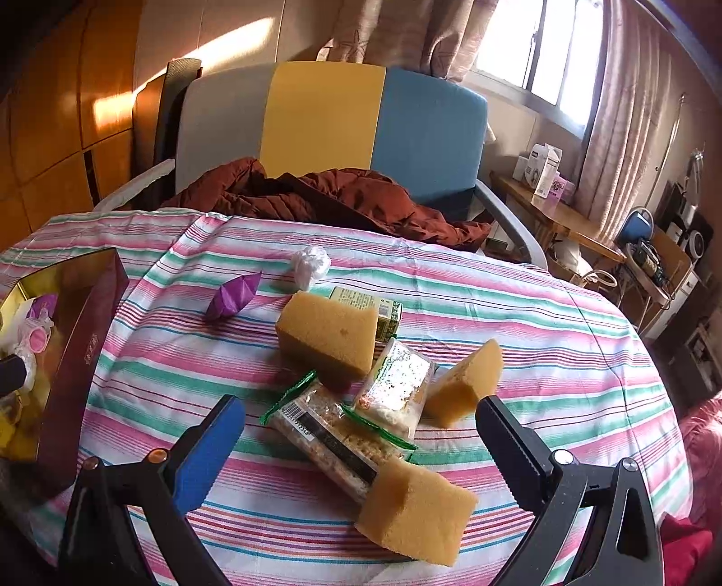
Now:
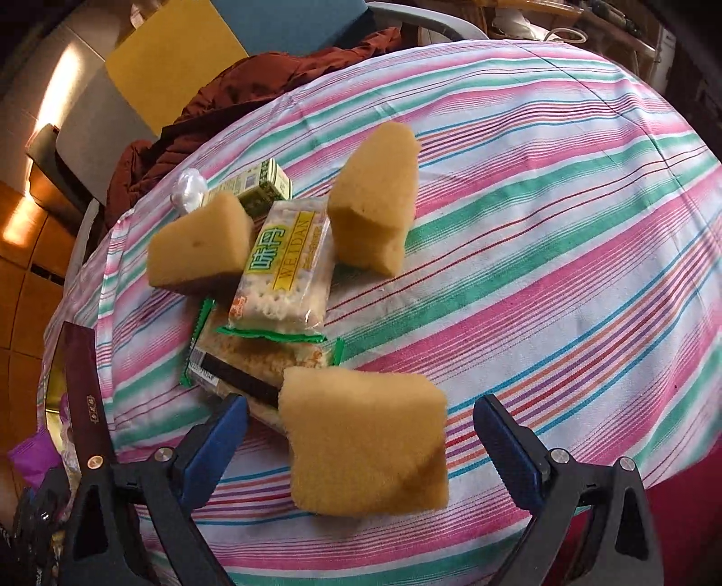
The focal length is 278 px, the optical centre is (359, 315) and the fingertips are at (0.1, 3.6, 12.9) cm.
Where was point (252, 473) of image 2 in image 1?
[302, 518]
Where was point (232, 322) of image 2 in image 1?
[355, 407]
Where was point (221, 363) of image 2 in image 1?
[320, 427]
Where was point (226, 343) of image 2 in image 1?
[326, 414]
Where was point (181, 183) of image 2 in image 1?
[317, 260]
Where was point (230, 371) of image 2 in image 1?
[328, 436]
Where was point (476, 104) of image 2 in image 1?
[525, 335]
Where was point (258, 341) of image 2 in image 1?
[365, 428]
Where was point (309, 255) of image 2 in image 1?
[418, 393]
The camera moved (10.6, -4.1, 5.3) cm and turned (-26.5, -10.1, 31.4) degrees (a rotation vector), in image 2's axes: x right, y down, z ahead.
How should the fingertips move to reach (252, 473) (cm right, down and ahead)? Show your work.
In image 1: (302, 518)
Lens distortion: too large to triangulate
Estimated depth: about 14.0 cm
Right of the camera: about -6.5 cm
Down from the camera: about 9.6 cm
Offset = (right, down, depth) - fingertips = (-6.5, 9.6, 14.0) - (0.1, 3.6, 12.9) = (-6.6, 6.0, 1.1) cm
Would the fingertips close on that exact spot? no
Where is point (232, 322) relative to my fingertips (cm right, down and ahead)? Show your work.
In image 1: (355, 407)
Lens distortion: small
With the camera's turn undone = (355, 407) rotated by (26.5, 10.1, -31.4) degrees = (416, 257)
Shift in x = 416 - 232 = 184 px
Pixels from centre = 416 - 359 = 57 px
Depth = (focal length * move right - pixels from centre * move ahead) / shift = (278 * 10.6 - 57 * 5.3) / 184 = (2946.8 - 302.1) / 184 = 2644.7 / 184 = 14.4 cm
Right of the camera: about -7.1 cm
Down from the camera: about 0.4 cm
Offset = (right, down, depth) - fingertips = (-7.1, 0.4, 14.4) - (0.1, 3.6, 12.9) = (-7.2, -3.2, 1.5) cm
Would the fingertips close on that exact spot? no
